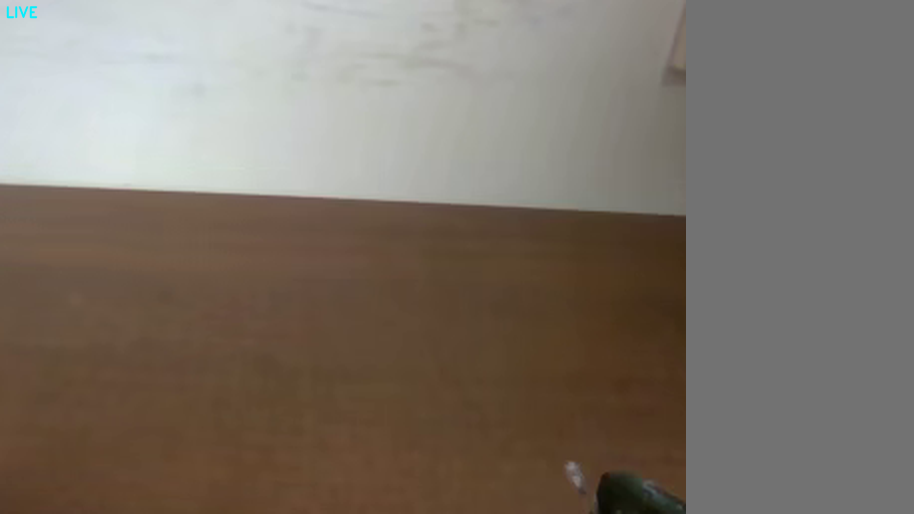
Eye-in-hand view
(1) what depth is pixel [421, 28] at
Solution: 57.3 centimeters
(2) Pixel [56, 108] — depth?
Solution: 57.6 centimeters
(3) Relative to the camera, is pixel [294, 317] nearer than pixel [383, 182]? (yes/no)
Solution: Yes
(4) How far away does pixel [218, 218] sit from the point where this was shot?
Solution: 57.1 centimeters
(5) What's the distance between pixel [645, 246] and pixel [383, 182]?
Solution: 24.0 centimeters
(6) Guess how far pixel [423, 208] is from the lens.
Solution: 62.9 centimeters
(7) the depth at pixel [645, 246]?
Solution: 60.0 centimeters
